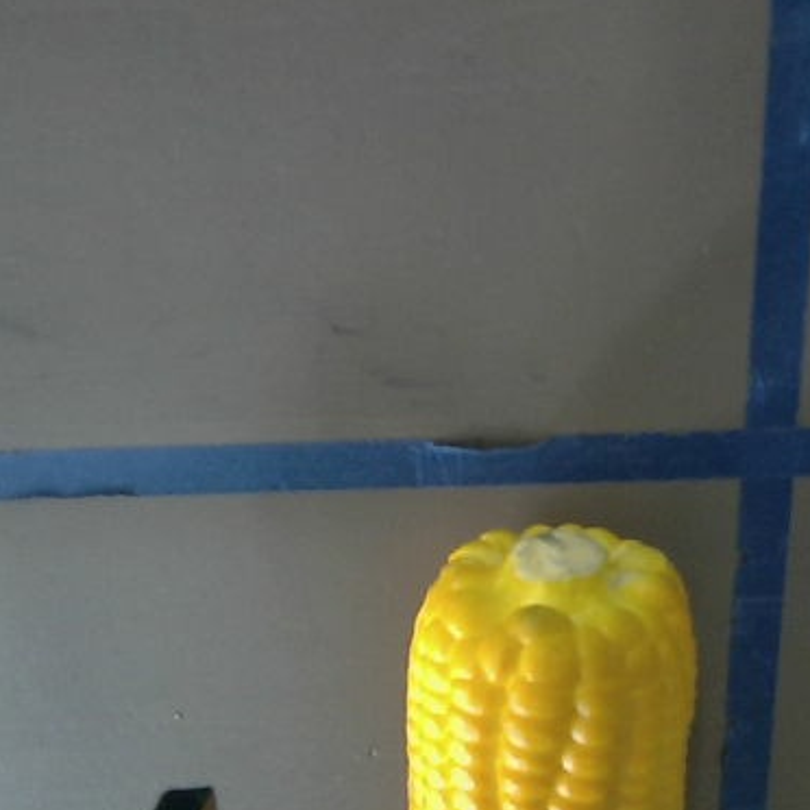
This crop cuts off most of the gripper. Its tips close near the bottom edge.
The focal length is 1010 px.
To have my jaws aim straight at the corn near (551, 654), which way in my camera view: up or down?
Up, as the camera sees it.
